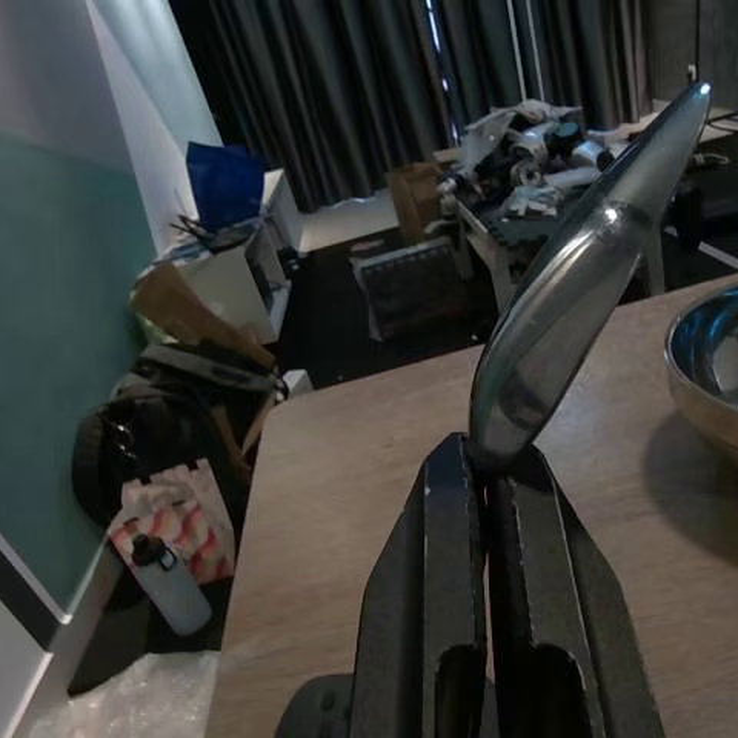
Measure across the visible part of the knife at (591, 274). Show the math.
Physical size ≈ 1.2 cm
Opposite edges: (543, 246), (622, 293)
Apparent size = sqrt((622 - 543)^2 + (293 - 246)^2) = 92 px
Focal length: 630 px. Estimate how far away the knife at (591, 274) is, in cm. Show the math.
Distance = focal length * physical size / apparent size = 630 * 1.2 / 92 = 8.2 cm
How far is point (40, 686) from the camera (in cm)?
112.0
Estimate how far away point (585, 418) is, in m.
0.409
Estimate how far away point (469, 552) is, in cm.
7.4
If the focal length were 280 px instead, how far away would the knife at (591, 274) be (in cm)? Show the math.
Distance = focal length * physical size / apparent size = 280 * 1.2 / 92 = 3.7 cm
